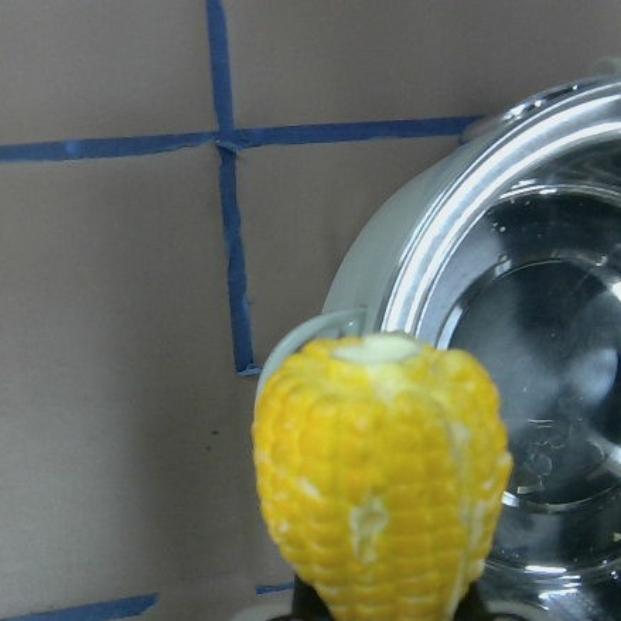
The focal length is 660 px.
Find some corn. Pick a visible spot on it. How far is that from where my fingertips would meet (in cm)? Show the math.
Where the fingertips would meet: at (377, 577), depth ≈ 16.0 cm
Corn: at (384, 460), depth ≈ 12.4 cm
Ahead = object depth − fingertip depth = 12.4 − 16.0 = -3.6 cm
Right of the fingertips ≈ -0.2 cm
Down from the fingertips ≈ -3.5 cm
Straight-line distance = √(ahead² + right² + down²) = √((-3.6)² + (-0.2)² + (-3.5)²) = 5.0 cm
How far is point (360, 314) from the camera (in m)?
0.241
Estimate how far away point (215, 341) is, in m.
0.352
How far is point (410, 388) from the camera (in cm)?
13.2
